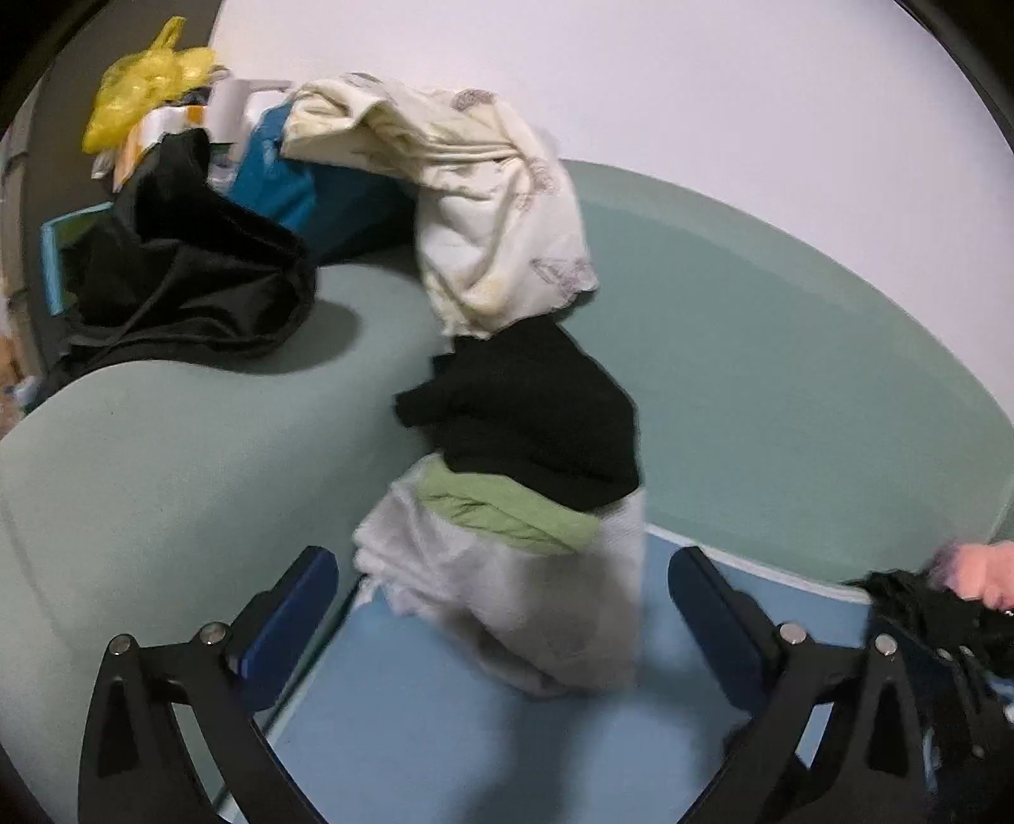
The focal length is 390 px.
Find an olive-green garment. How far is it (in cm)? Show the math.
Pixel: (491, 504)
Endpoints: (420, 478), (590, 541)
Size in pixels = √((590 − 420)² + (541 − 478)²) = 181 px
Physical size ≈ 14.8 cm
Distance = focal length × physical size ÷ size in pixels = 390 × 14.8 ÷ 181 = 31.9 cm
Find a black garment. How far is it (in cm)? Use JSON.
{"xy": [519, 404], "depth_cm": 30.1}
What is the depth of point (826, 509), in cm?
38.2
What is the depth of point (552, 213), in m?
0.35
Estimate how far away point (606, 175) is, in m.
0.36
